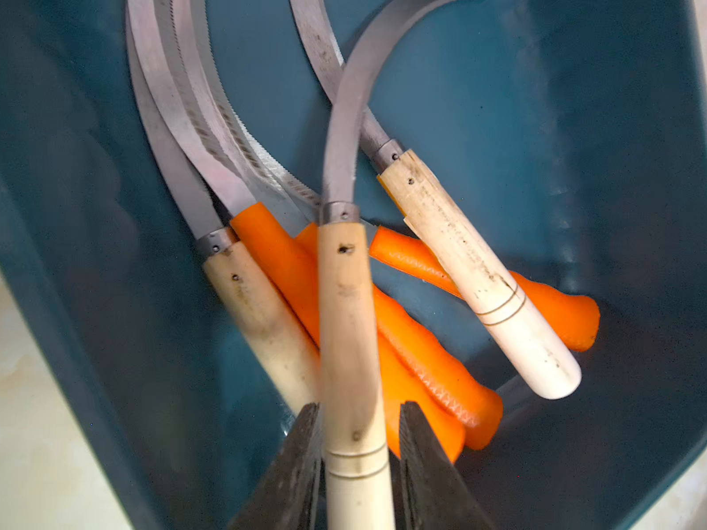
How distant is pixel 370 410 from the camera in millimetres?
96

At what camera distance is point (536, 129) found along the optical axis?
0.578 feet

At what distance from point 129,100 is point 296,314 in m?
0.097

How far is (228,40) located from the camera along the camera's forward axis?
0.121 meters

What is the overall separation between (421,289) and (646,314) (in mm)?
144

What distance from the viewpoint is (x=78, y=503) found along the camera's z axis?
12.7 cm

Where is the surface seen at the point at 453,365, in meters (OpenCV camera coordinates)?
(0.051, 0.047, 0.151)

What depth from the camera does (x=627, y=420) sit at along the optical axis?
162 millimetres

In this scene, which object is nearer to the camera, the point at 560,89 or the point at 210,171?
the point at 210,171

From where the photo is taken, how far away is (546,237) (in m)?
0.184

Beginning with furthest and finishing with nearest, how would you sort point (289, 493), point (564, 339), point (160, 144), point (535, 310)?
point (564, 339) → point (535, 310) → point (160, 144) → point (289, 493)

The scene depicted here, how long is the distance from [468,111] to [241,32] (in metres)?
0.118

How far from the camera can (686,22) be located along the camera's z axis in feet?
0.417

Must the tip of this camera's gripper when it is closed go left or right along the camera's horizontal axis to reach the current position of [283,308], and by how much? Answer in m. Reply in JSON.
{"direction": "left", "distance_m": 0.030}

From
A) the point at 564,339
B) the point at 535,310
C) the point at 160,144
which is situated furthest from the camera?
the point at 564,339

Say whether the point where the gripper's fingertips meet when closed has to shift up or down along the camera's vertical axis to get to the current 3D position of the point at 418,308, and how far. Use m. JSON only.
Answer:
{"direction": "up", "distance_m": 0.025}

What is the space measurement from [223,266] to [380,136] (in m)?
0.088

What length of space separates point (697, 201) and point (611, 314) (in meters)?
0.077

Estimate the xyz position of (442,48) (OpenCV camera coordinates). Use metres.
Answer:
(0.048, -0.108, 0.154)

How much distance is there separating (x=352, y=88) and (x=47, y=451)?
7.19 inches

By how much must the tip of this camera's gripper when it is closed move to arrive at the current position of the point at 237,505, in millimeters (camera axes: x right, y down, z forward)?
(-40, 27, 4)

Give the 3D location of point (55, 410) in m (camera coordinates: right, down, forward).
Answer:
(-0.119, 0.054, 0.122)

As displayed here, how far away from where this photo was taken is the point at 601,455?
0.501ft

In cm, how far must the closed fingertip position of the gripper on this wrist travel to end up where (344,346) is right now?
2.2

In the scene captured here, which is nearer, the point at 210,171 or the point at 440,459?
the point at 440,459

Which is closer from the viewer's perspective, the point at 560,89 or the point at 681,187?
the point at 681,187

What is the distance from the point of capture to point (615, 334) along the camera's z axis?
0.191m
